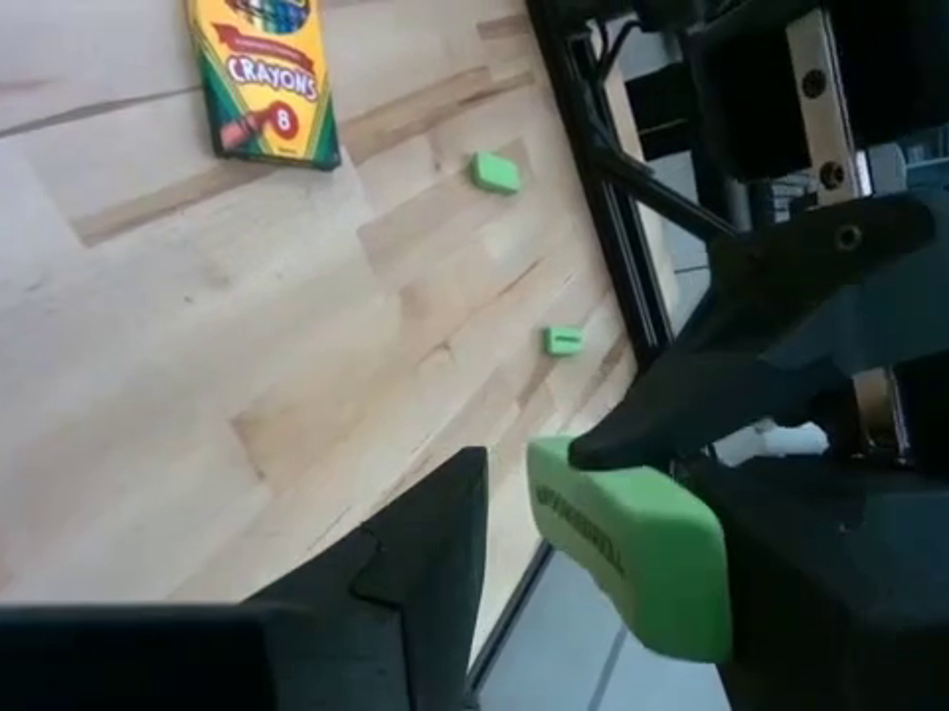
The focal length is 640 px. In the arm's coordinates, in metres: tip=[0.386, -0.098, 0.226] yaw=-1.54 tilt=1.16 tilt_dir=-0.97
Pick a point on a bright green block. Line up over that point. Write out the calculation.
Bright green block: at (623, 520)
Spot straight below the gripper: (580, 472)
Gap right in the picture ≈ -0.016 m, after correcting for the viewing angle (in raw pixels, the point is right of the landing spot)
Gap up in the picture ≈ -0.007 m
Picture right, in the arm's axes = (cos(yaw), sin(yaw)) = (cos(-1.54), sin(-1.54)) = (0.031, -1.000)
Picture up, in the arm's axes = (-sin(yaw), cos(yaw)) = (1.000, 0.031)
Move = gap right × picture right + gap up × picture up = -0.016 × (0.031, -1.000) + (-0.007) × (1.000, 0.031) = (-0.007, 0.016) m
Goal = tip + move = (0.386, -0.098) + (-0.007, 0.016) = (0.379, -0.082) m
Length of the move = √((-0.007)² + 0.016²) = 0.017 m
Lined up to begin with (within 0.02 m)? 0.017 < 0.02, so yes
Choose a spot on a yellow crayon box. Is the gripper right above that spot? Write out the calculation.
Yellow crayon box: at (259, 36)
Spot straight below the gripper: (580, 472)
Gap right in the picture ≈ 0.078 m, after correcting for the viewing angle (in raw pixels, the point is left of the landing spot)
Gap up in the picture ≈ 0.205 m
Picture right, in the arm's axes = (cos(yaw), sin(yaw)) = (cos(-1.54), sin(-1.54)) = (0.031, -1.000)
Picture up, in the arm's axes = (-sin(yaw), cos(yaw)) = (1.000, 0.031)
Move = gap right × picture right + gap up × picture up = 0.078 × (0.031, -1.000) + 0.205 × (1.000, 0.031) = (0.207, -0.072) m
Goal = tip + move = (0.386, -0.098) + (0.207, -0.072) = (0.593, -0.170) m
Length of the move = √(0.207² + (-0.072)²) = 0.219 m
Lined up (within 0.02 m)? 0.219 ≥ 0.02, so no
